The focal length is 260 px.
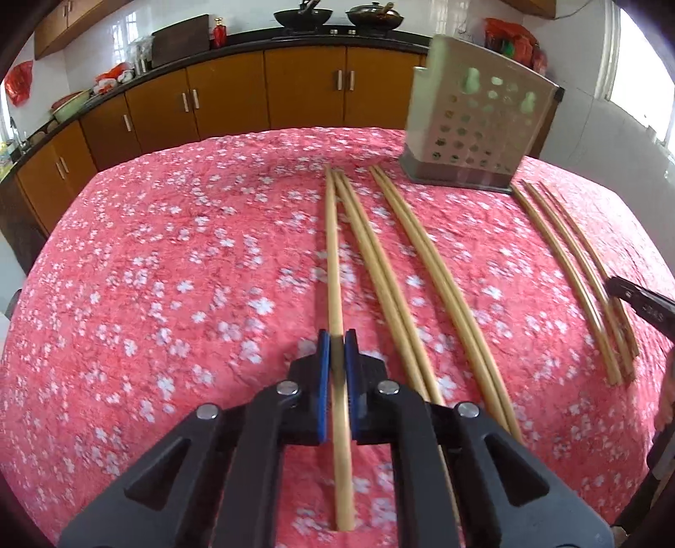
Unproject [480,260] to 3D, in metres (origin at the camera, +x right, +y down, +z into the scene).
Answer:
(0.107, -0.011, 0.172)

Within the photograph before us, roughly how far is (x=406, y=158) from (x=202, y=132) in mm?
1302

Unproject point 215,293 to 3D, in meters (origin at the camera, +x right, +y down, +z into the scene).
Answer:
(-0.074, 0.011, 0.147)

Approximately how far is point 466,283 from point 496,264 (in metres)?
0.039

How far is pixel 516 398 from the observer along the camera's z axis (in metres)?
0.110

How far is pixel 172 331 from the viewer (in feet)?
0.423

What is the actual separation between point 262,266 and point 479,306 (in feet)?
0.465

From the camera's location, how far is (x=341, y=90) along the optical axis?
3.438ft

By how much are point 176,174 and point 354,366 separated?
28.0 centimetres

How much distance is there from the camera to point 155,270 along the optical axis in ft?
0.509

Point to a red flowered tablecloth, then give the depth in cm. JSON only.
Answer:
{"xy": [168, 261], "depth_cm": 16.1}

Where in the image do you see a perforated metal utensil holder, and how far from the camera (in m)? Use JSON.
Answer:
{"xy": [476, 122], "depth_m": 0.176}

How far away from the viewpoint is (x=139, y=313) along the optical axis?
0.438 feet

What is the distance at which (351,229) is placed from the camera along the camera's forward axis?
187 millimetres

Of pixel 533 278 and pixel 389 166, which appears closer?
pixel 533 278

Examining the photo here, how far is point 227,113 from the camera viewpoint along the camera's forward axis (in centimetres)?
103.4

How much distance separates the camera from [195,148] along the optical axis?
279 mm

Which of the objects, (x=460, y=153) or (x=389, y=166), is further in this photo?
(x=389, y=166)

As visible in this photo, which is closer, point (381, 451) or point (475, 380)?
point (381, 451)
